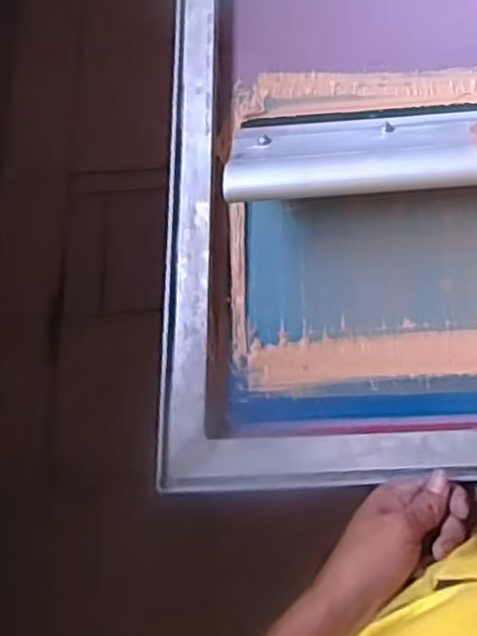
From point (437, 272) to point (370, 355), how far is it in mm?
88

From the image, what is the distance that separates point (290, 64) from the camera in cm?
61.8

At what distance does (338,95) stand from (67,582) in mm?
1122

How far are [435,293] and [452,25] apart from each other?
0.827ft

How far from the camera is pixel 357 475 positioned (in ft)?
1.787

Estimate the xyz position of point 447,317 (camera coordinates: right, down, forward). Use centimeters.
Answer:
(17.2, -0.1, 57.0)

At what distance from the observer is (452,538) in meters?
0.501

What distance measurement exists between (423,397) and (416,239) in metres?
0.126

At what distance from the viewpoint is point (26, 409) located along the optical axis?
57.30 inches

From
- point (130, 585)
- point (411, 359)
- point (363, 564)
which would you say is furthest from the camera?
point (130, 585)

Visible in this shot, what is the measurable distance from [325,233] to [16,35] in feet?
4.249

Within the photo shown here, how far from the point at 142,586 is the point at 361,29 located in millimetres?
1176

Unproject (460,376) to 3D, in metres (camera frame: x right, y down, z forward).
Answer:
(0.179, 0.045, 0.563)

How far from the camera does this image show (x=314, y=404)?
0.581 metres

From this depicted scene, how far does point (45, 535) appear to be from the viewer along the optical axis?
1.435 metres

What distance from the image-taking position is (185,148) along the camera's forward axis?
598mm

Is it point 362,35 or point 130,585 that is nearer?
point 362,35

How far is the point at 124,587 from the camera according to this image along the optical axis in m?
1.473

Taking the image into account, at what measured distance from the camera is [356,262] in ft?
1.905

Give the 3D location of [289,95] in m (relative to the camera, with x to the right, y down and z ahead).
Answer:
(0.045, -0.201, 0.612)

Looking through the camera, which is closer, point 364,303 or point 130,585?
point 364,303

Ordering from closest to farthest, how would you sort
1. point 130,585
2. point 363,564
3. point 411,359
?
point 363,564, point 411,359, point 130,585
